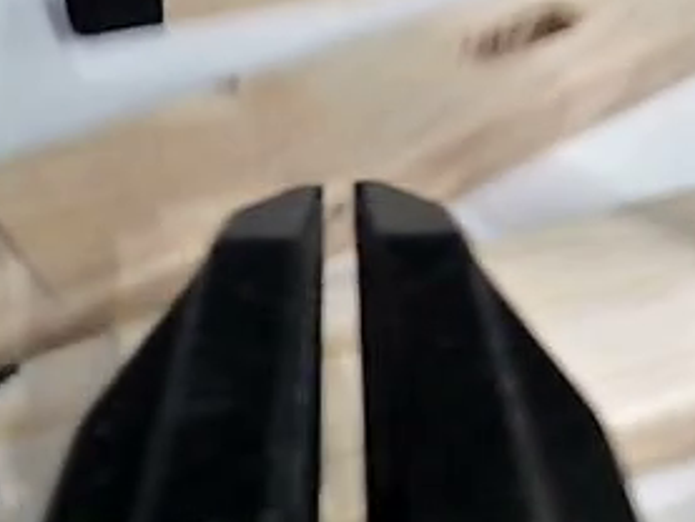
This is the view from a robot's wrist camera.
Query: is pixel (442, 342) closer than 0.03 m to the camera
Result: No
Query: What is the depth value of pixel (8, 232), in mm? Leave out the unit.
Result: 127
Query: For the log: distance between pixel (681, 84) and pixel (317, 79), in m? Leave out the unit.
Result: 0.092
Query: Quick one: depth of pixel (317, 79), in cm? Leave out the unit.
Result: 16.1
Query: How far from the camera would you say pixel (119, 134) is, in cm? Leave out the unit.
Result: 14.4
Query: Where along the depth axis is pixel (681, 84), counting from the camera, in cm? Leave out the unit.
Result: 18.7
